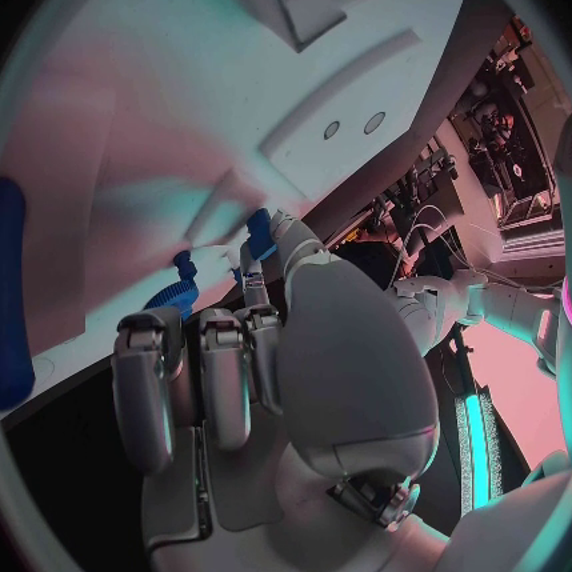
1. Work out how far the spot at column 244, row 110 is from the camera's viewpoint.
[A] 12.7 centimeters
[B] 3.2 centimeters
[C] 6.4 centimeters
C
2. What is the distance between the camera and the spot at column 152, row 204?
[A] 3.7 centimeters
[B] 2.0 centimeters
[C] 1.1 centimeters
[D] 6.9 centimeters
D
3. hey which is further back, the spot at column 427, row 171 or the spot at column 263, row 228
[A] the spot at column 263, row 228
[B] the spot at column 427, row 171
B
